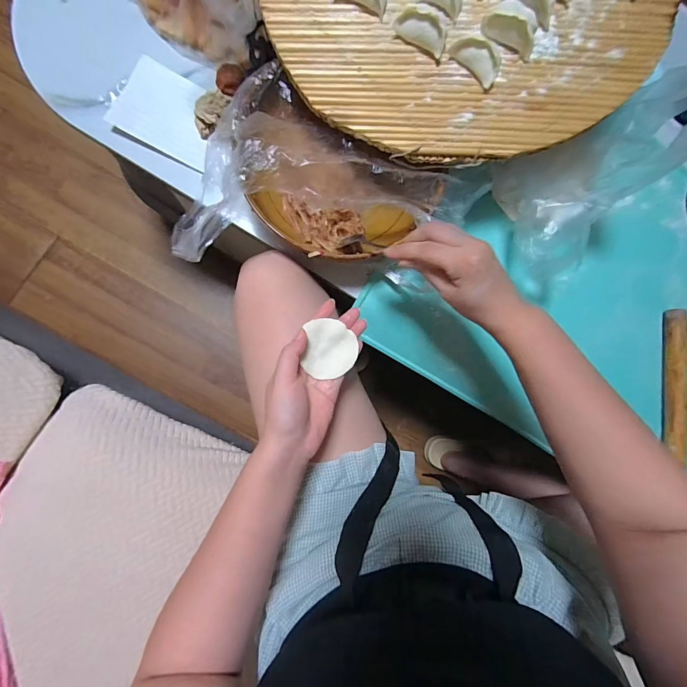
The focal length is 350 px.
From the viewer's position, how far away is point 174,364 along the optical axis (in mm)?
842

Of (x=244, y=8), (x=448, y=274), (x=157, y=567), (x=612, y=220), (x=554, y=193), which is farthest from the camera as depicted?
(x=612, y=220)

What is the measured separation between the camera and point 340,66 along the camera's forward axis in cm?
37.8

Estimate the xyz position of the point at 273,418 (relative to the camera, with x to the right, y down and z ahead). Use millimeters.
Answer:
(-60, 65, 303)

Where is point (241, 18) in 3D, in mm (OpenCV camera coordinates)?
(-109, -347, 373)

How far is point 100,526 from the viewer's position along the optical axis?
40.8 centimetres

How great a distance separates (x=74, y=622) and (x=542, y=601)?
1.682 ft

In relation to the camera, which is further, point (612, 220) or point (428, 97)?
point (612, 220)

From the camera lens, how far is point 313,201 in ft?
1.383

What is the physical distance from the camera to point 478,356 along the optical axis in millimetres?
482

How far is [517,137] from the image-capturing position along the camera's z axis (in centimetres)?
37.5

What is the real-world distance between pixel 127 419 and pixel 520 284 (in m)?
0.565

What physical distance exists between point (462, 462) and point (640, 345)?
478mm

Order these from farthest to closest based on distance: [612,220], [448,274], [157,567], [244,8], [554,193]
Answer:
[612,220], [554,193], [157,567], [244,8], [448,274]

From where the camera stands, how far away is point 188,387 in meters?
0.837

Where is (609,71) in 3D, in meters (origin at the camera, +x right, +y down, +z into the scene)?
(0.290, -0.297, 0.380)

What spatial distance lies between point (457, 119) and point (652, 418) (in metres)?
0.511

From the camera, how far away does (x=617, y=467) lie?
287 millimetres

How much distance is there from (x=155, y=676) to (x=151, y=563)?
15.1 cm

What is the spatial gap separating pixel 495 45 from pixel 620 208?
12.52 inches

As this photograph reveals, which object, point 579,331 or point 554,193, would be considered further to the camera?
point 579,331

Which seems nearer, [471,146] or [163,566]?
[471,146]

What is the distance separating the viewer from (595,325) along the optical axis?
531 mm
